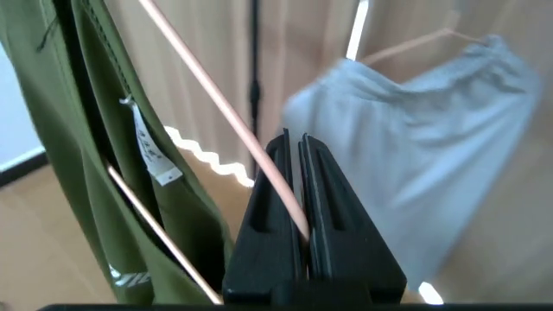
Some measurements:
Q: Estimate the real-world distance between the spot at (143,76) and the spot at (168,117).
A: 9.1 inches.
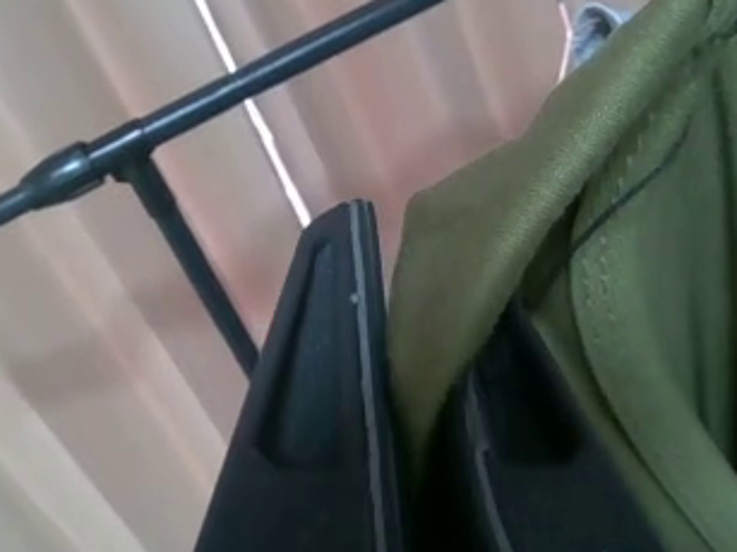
Q: Estimate the real-world distance between the spot at (126,490) and the spot at (126,94).
A: 20.3 inches.
